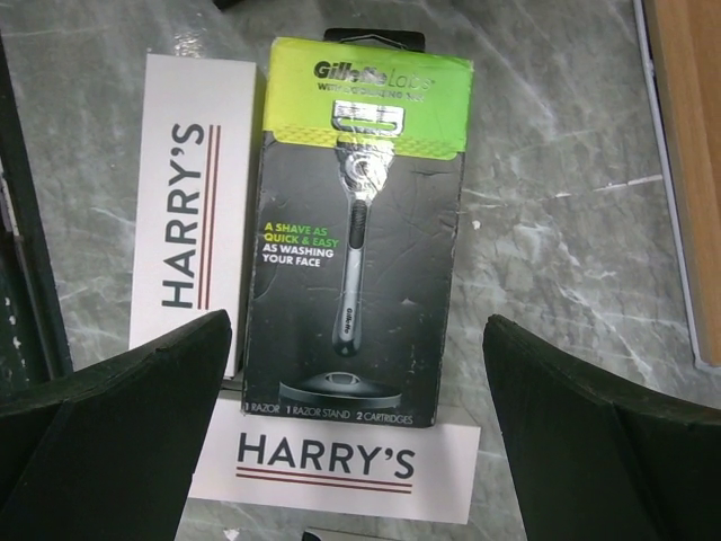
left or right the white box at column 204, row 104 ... Left
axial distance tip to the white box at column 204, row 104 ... 12.8 cm
